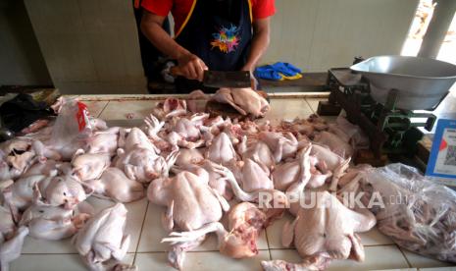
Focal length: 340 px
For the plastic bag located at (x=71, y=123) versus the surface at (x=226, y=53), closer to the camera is the plastic bag located at (x=71, y=123).
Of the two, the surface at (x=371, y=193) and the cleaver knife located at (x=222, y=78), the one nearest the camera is the surface at (x=371, y=193).
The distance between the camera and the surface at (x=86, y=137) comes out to 1021 millimetres.
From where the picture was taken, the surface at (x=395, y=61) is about 1065 millimetres away.
